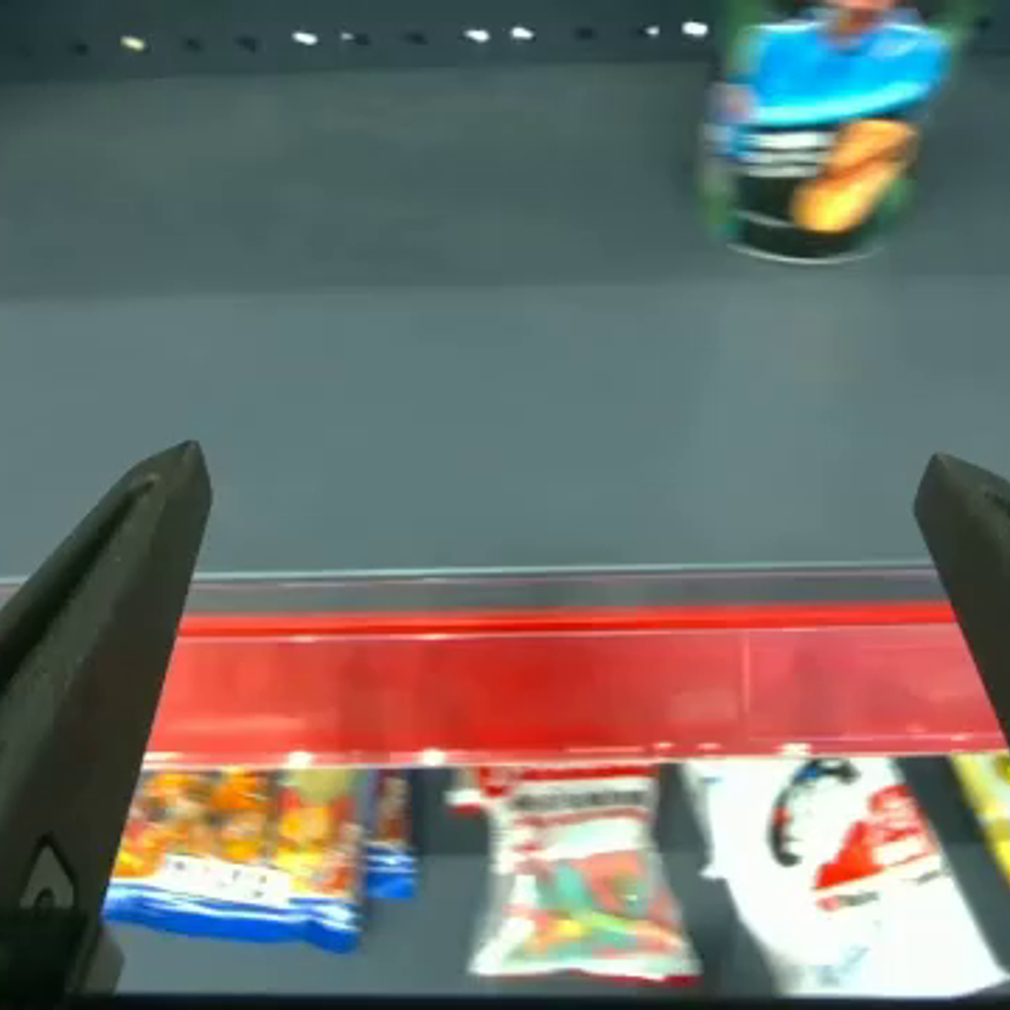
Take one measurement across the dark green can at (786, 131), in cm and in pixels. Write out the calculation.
Physical size ≈ 5.5 cm
Edges: (705, 131), (916, 131)
Apparent size = 916 - 705 = 211 px
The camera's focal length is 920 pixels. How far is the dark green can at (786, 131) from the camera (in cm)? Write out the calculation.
Depth = focal length · physical size / apparent size = 920 · 5.5 / 211 = 24.0 cm
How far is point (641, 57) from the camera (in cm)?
35.5
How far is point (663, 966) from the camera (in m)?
0.460
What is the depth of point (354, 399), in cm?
22.3
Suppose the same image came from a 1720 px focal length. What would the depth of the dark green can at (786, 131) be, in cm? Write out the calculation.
Depth = focal length · physical size / apparent size = 1720 · 5.5 / 211 = 44.8 cm
